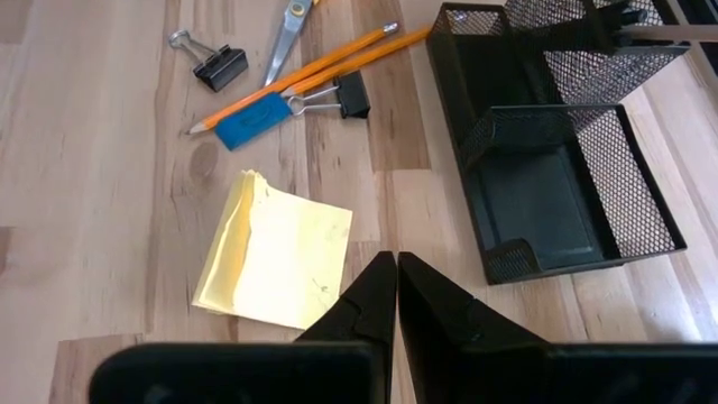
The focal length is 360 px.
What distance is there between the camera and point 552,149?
0.278 m

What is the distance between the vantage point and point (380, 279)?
0.277ft

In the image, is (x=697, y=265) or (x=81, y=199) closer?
(x=81, y=199)

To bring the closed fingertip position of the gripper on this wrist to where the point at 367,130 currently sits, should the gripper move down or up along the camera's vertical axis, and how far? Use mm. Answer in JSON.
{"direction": "up", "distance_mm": 70}

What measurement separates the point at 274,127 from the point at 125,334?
0.150m

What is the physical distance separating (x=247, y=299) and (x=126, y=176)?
0.371 ft

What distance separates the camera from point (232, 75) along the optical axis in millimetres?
255

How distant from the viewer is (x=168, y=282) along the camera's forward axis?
206mm

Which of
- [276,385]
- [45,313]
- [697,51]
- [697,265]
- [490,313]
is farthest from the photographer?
[697,51]

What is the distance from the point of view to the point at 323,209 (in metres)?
0.230

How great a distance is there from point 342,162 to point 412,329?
0.176 m

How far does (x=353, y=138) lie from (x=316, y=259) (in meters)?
0.091

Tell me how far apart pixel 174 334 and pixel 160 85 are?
0.163 metres

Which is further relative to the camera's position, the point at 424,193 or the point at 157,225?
the point at 424,193

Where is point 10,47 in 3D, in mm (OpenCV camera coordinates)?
(-234, -102, 239)

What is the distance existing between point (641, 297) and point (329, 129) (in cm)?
24.4

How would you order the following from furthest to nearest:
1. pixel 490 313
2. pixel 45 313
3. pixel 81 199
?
pixel 81 199 > pixel 45 313 > pixel 490 313

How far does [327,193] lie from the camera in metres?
0.239

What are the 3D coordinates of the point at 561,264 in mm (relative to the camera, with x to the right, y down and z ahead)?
(132, 41, 246)

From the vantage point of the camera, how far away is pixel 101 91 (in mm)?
238

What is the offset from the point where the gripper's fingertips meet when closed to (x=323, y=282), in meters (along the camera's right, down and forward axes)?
(-0.035, 0.027, 0.103)

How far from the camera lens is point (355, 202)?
0.786 ft

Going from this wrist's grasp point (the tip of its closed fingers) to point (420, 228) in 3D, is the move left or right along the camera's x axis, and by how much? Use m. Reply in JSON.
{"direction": "right", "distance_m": 0.025}

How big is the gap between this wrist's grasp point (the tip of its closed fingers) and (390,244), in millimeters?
125

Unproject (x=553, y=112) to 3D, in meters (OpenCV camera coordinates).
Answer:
(0.122, -0.059, 0.237)

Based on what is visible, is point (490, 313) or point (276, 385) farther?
point (490, 313)

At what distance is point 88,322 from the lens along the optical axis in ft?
0.629
